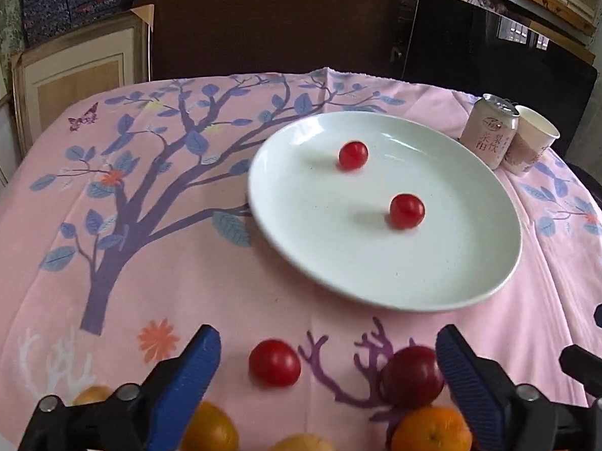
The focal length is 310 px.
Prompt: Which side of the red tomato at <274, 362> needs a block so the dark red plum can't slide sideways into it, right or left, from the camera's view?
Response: Right.

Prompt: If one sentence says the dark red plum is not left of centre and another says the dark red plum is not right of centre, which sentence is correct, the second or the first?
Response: The first.

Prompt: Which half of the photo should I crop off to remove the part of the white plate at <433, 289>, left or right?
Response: Right.

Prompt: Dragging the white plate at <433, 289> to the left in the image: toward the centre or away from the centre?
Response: Toward the centre.

